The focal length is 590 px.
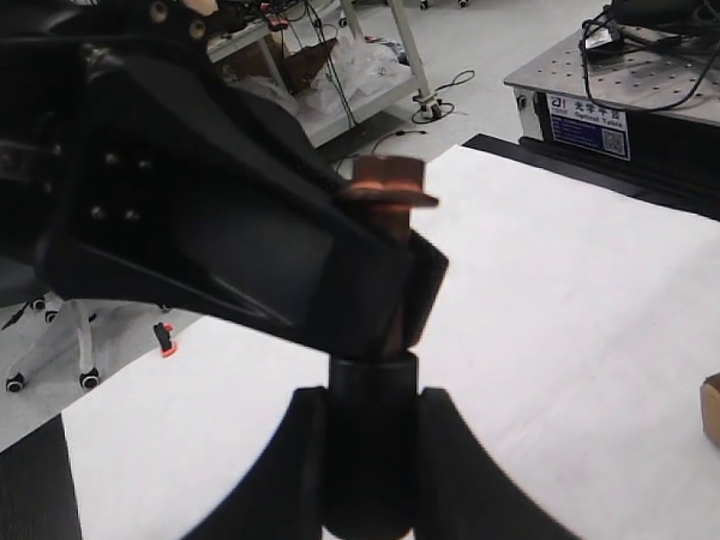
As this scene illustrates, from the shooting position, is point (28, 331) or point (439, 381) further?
point (28, 331)

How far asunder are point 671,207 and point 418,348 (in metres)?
0.299

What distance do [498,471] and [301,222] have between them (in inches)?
2.23

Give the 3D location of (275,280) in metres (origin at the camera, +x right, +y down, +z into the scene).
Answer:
(-0.017, 0.002, 0.118)

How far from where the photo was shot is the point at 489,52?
313.9cm

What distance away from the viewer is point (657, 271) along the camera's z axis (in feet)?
1.736

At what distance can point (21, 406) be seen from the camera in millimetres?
2232

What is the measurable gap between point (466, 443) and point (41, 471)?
67.3 cm

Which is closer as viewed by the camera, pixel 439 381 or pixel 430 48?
pixel 439 381

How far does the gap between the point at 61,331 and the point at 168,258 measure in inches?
107.13

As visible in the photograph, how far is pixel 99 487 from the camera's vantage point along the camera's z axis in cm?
58.6

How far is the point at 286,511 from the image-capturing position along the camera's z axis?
0.078 meters

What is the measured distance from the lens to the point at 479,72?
2.970m

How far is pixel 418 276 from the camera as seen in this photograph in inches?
4.84

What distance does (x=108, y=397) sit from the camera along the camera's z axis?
696 millimetres

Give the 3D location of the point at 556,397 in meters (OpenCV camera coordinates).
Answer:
(0.154, 0.100, 0.469)

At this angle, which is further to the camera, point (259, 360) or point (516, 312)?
point (259, 360)
